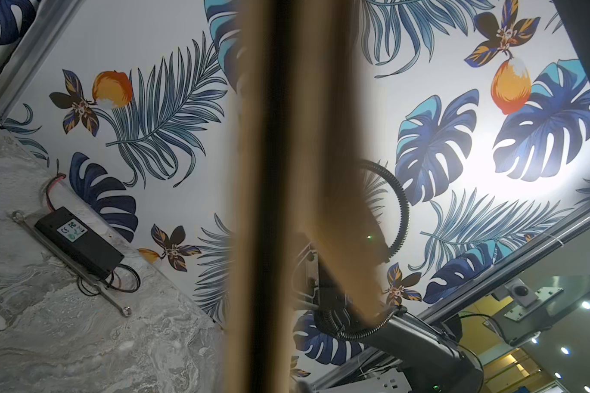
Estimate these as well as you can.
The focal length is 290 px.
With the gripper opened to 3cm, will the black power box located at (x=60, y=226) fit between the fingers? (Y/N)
N
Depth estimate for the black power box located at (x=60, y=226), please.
Around 50.9cm
